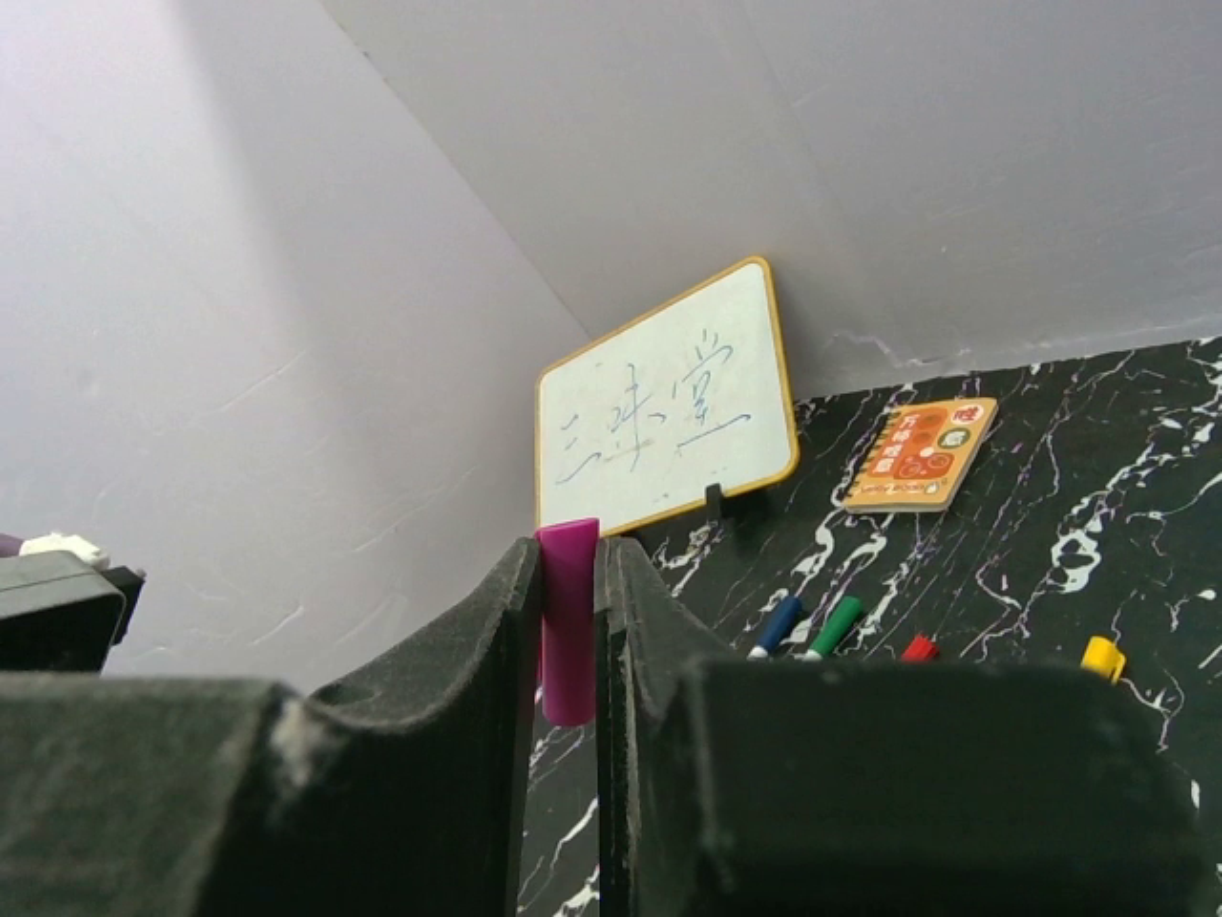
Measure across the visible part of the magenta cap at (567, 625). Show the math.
Real size ≈ 4.1 cm
Edges: (567, 524), (567, 726)
Size in pixels = 726 − 524 = 202 px
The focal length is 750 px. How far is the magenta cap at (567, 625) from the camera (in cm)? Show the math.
Depth = focal length × real size / size in pixels = 750 × 4.1 / 202 = 15.2 cm
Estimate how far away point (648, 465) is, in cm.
68.0
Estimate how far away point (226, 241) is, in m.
0.716
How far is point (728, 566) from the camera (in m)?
0.579
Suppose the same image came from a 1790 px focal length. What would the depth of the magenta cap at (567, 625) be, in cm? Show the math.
Depth = focal length × real size / size in pixels = 1790 × 4.1 / 202 = 36.3 cm
